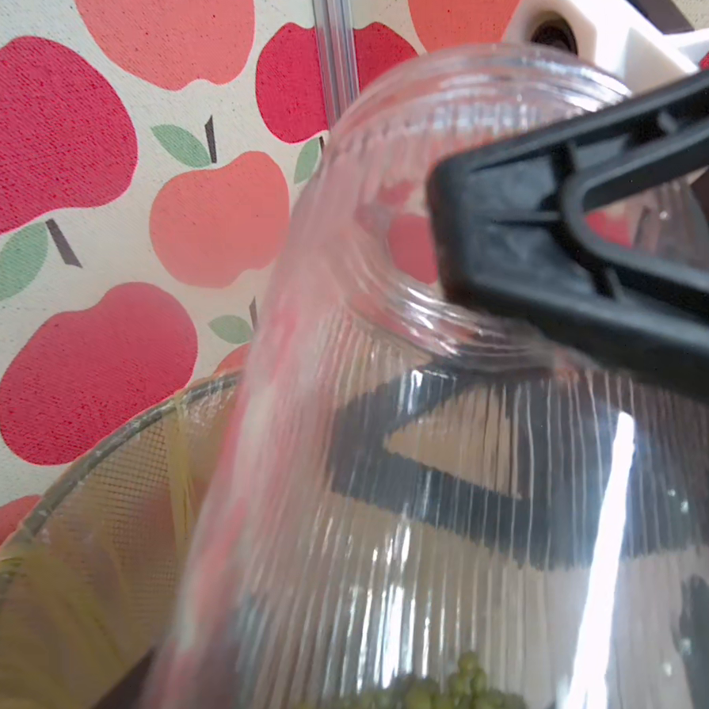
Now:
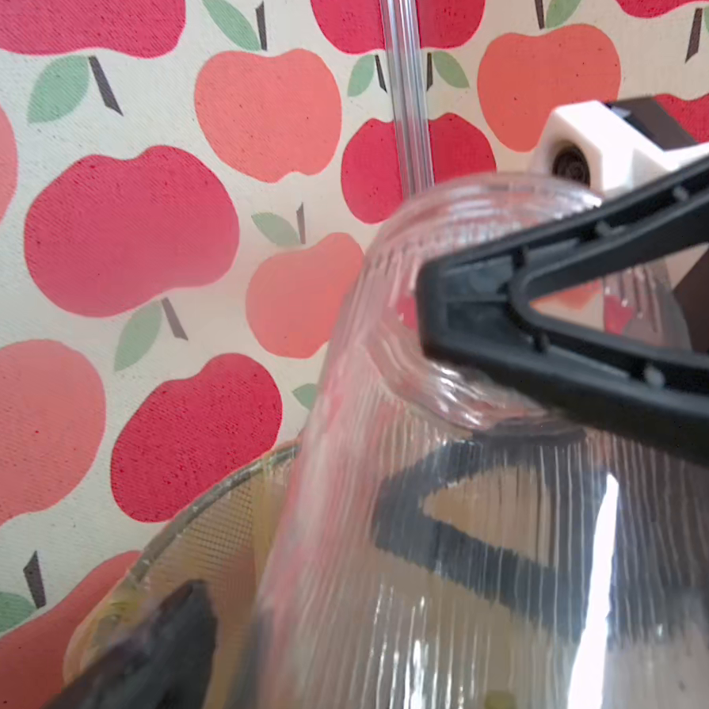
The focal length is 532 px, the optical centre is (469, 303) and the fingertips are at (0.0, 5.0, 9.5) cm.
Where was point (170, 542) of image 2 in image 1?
[70, 490]
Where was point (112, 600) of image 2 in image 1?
[3, 556]
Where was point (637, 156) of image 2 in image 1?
[633, 38]
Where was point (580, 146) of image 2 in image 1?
[568, 19]
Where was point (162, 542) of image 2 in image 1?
[61, 490]
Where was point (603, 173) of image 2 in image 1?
[595, 56]
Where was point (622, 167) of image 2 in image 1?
[615, 51]
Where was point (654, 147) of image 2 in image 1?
[652, 29]
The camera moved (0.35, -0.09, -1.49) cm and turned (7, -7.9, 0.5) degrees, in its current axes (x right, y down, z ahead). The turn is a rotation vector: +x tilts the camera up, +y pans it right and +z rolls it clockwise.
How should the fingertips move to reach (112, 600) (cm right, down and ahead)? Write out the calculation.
Match in image 1: (3, 556)
Lens distortion: small
With the camera's turn undone = (3, 556) rotated by (-7, 7.9, -0.5) degrees = (97, 613)
Disparity in x = 97 - 112 = -15 px
Pixels from centre = 97 - 469 = -372 px
Depth = (focal length * move right - pixels from centre * move ahead) / disparity = (532 * 0.35 - (-372) * (-1.49)) / (-15) = (186.2 - 554.28) / (-15) = -368.08 / (-15) = 24.5 cm
Right of the camera: about -16.5 cm
Down from the camera: about 12.8 cm
Offset = (right, down, depth) - fingertips = (-16.5, 12.8, 24.5) - (0.0, 5.0, 9.5) = (-16.5, 7.8, 15.0) cm
Between the fingers? no
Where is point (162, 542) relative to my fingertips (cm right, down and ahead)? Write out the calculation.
Match in image 1: (61, 490)
Lens distortion: small
With the camera's turn undone = (61, 490) rotated by (-7, 7.9, -0.5) degrees = (152, 549)
Disparity in x = 152 - 162 = -10 px
Pixels from centre = 152 - 469 = -317 px
Depth = (focal length * move right - pixels from centre * move ahead) / disparity = (532 * 0.35 - (-317) * (-1.49)) / (-10) = (186.2 - 472.33) / (-10) = -286.13 / (-10) = 28.6 cm
Right of the camera: about -16.5 cm
Down from the camera: about 12.0 cm
Offset = (right, down, depth) - fingertips = (-16.5, 12.0, 28.6) - (0.0, 5.0, 9.5) = (-16.5, 7.0, 19.1) cm
Between the fingers? no
